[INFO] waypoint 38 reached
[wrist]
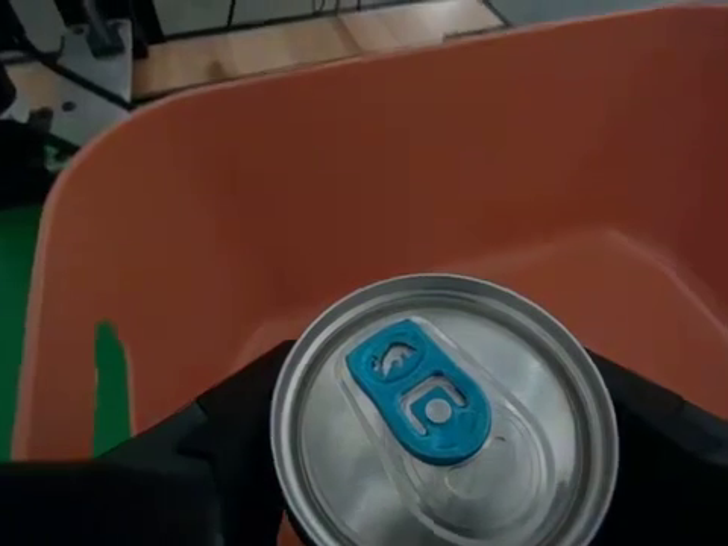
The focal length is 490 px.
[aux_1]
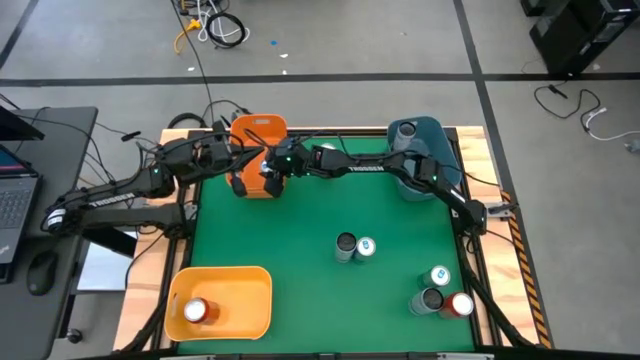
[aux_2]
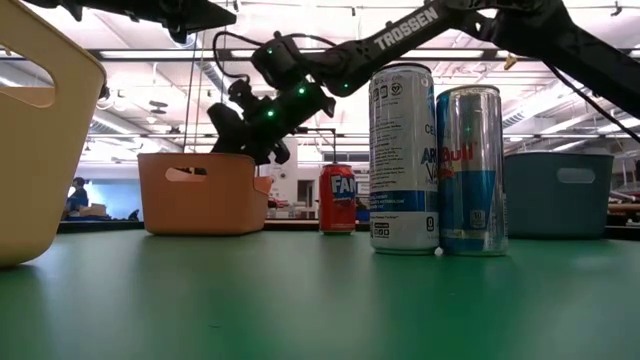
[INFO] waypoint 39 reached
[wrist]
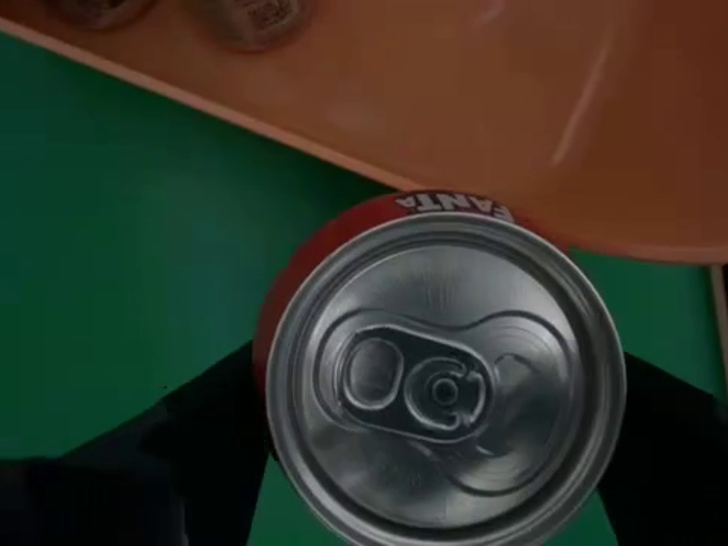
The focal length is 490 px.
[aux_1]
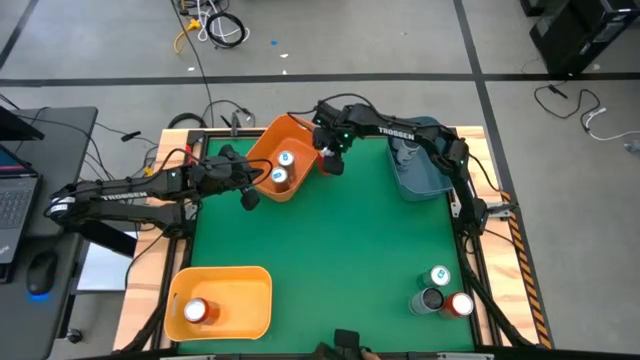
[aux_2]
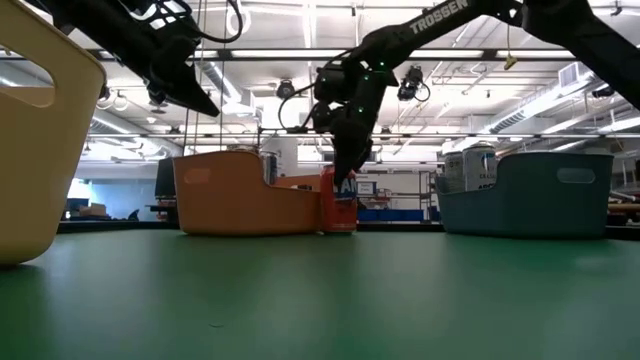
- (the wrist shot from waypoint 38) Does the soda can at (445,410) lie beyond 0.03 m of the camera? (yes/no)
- yes
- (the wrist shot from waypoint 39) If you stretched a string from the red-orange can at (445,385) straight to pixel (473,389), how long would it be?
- About 0.005 m.
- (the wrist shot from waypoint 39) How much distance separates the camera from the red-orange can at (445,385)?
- Depth: 0.078 m.
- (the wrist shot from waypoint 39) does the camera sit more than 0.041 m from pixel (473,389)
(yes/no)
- yes
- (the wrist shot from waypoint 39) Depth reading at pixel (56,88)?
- Around 0.190 m.
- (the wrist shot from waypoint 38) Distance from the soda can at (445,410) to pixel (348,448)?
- ~0.015 m
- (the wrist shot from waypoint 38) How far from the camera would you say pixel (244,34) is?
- Around 0.400 m.
